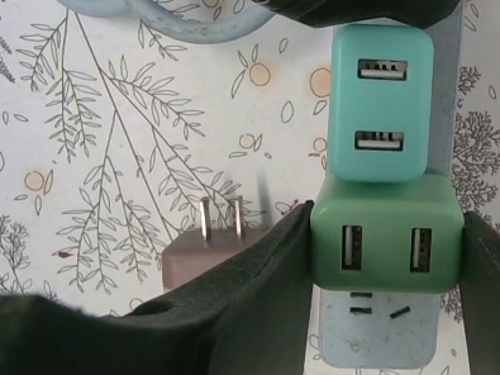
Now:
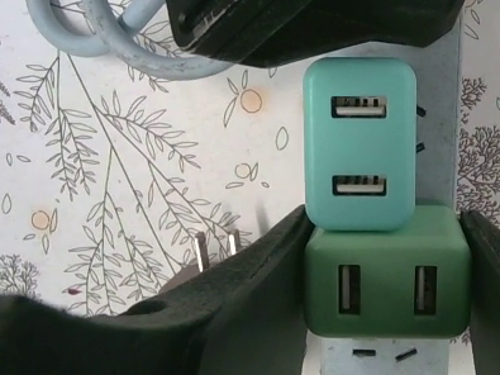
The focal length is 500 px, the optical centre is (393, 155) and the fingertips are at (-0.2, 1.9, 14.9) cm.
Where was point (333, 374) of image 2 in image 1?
[330, 331]
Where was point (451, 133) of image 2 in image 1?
[449, 106]
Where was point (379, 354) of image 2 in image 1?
[374, 311]
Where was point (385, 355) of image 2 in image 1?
[380, 313]
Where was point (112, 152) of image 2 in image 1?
[115, 116]
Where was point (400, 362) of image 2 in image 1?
[394, 320]
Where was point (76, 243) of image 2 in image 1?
[71, 206]
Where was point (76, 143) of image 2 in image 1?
[78, 105]
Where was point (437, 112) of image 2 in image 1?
[438, 85]
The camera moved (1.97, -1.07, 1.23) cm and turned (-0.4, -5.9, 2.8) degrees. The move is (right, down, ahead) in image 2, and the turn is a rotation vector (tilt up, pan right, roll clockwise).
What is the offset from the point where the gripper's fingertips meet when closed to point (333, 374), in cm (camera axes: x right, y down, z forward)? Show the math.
Same point in image 1: (330, 331)
Lens distortion: small
With the camera's turn undone = (330, 331) rotated by (0.4, 5.9, -2.8) degrees = (390, 328)
Parallax in x = 390 - 333 = 57 px
Pixels from centre = 390 - 393 = -3 px
Depth = (focal length * move right - pixels from centre * move ahead) / parallax = (500 * 1.97 - (-3) * 1.23) / 57 = (985 - (-3.69)) / 57 = 988.69 / 57 = 17.3 cm
Right of the camera = (x - centre x) * depth / focal length = (333 - 393) * 17.3 / 500 = -2.1 cm
Down from the camera = (y - centre y) * depth / focal length = (374 - 155) * 17.3 / 500 = 7.6 cm
From the fingertips = (right, down, depth) - fingertips = (-2.1, 7.6, 17.3) - (-0.2, 1.9, 14.9) = (-1.9, 5.7, 2.4) cm
Between the fingers? no
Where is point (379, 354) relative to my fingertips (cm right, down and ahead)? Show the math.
Same point in image 1: (374, 311)
Lens distortion: small
With the camera's turn undone = (374, 311) rotated by (0.4, 5.9, -2.8) degrees = (433, 307)
Parallax in x = 433 - 379 = 54 px
Pixels from centre = 433 - 393 = 40 px
Depth = (focal length * move right - pixels from centre * move ahead) / parallax = (500 * 1.97 - 40 * 1.23) / 54 = (985 - 49.2) / 54 = 935.8 / 54 = 17.3 cm
Right of the camera = (x - centre x) * depth / focal length = (379 - 393) * 17.3 / 500 = -0.5 cm
Down from the camera = (y - centre y) * depth / focal length = (354 - 155) * 17.3 / 500 = 6.9 cm
From the fingertips = (right, down, depth) - fingertips = (-0.5, 6.9, 17.3) - (-0.2, 1.9, 14.9) = (-0.3, 5.0, 2.4) cm
Between the fingers? no
